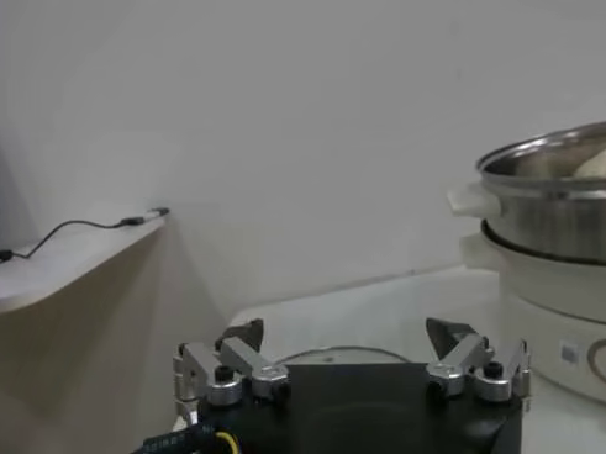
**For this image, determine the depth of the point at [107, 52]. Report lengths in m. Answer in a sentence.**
The point at [107, 52] appears at a camera distance of 0.698 m.

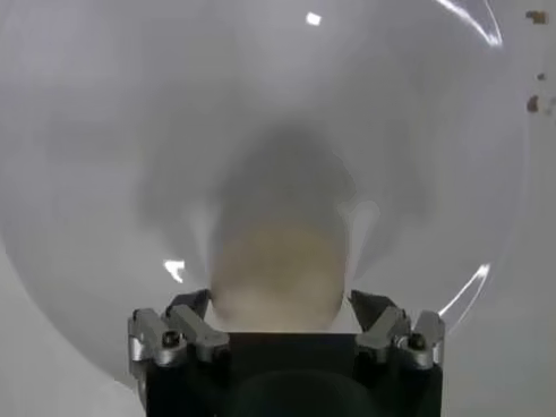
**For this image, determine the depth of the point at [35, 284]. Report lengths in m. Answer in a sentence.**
The point at [35, 284] appears at a camera distance of 0.231 m.

